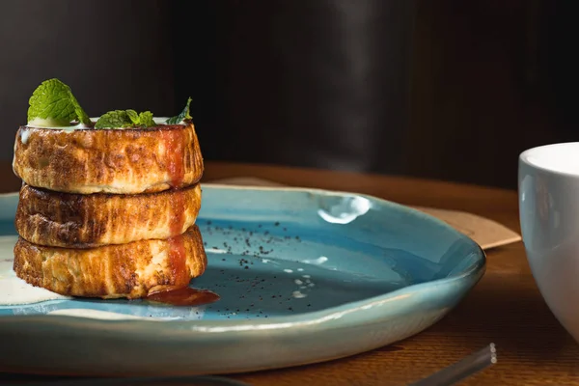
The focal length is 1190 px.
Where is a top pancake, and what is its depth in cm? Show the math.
Position in the image: (109, 158)
Edges: (13, 160), (202, 158)
Span in the image = sqrt((202 - 13)^2 + (160 - 158)^2) = 189 px
Real span: about 7.5 cm
Depth = focal length * real span / span in the image = 1190 * 7.5 / 189 = 47.2 cm
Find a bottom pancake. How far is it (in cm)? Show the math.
Position in the image: (114, 267)
Edges: (15, 271), (206, 261)
Span in the image = sqrt((206 - 15)^2 + (271 - 261)^2) = 191 px
Real span: about 7.7 cm
Depth = focal length * real span / span in the image = 1190 * 7.7 / 191 = 48.0 cm
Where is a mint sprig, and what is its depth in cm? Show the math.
Position in the image: (56, 104)
Edges: (32, 95), (92, 123)
Span in the image = sqrt((92 - 32)^2 + (123 - 95)^2) = 66 px
Real span: about 2.7 cm
Depth = focal length * real span / span in the image = 1190 * 2.7 / 66 = 48.7 cm
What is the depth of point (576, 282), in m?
0.38
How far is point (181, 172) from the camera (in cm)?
48.4
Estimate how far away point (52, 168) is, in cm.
46.7
